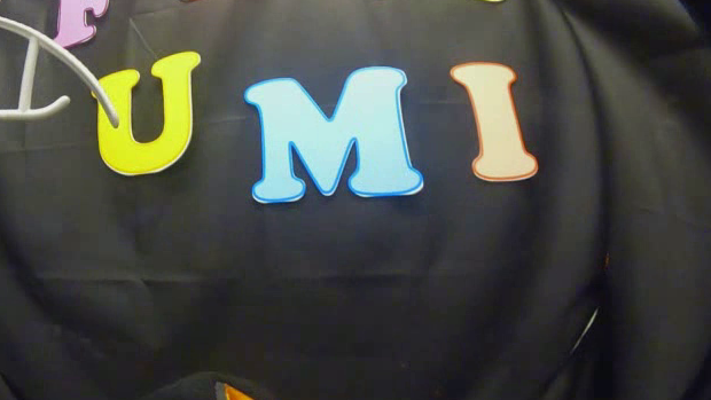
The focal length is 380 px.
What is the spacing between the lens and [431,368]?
737 mm

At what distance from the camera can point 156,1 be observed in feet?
2.465

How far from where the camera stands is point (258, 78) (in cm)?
75.1

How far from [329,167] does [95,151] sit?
554 mm

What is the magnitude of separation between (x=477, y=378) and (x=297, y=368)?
44.1 centimetres

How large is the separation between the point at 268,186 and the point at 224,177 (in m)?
0.098

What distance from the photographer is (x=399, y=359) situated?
72.8 centimetres

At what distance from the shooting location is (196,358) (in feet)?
2.243

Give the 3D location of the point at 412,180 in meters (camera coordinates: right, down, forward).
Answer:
(0.120, -0.046, 0.755)

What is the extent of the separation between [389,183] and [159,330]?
619 mm

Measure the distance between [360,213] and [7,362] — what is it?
1145mm

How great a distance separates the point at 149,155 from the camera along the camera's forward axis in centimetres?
71.2

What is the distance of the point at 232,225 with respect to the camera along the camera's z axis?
28.20 inches

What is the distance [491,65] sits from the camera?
0.789m

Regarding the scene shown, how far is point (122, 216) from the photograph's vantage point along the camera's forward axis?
0.696 metres

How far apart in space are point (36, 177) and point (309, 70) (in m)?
0.759

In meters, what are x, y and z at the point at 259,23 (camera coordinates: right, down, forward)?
(-0.184, -0.482, 0.766)

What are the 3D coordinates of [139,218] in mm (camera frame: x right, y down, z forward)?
(-468, 41, 699)
